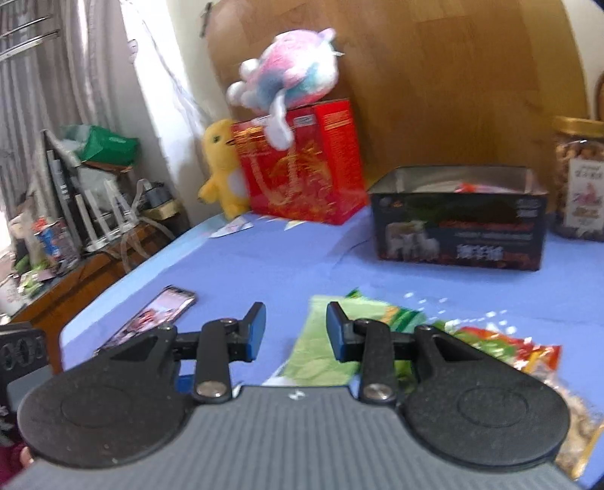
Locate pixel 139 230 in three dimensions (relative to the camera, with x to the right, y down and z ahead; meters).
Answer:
(-0.431, -0.034, 0.688)

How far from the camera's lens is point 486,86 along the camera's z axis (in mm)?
291

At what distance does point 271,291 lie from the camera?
0.320m

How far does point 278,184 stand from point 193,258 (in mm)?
197

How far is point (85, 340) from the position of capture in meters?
0.322

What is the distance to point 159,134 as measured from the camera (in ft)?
2.143

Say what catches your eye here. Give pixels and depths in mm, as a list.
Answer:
- pale green wrapper [321, 354]: 186 mm

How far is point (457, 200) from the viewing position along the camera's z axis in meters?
0.239

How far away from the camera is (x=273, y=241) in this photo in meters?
0.434

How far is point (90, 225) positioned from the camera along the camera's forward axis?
0.620 meters

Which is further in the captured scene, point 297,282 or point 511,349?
point 297,282

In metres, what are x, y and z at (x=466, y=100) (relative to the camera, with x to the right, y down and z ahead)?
(0.256, -0.213, 0.325)

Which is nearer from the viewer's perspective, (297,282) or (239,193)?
(297,282)

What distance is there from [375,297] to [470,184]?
0.711 feet

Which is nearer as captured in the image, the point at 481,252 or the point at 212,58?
the point at 481,252

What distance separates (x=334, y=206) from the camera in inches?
17.19

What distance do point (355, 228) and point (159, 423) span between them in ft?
1.249

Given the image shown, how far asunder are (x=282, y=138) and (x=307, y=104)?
0.206ft
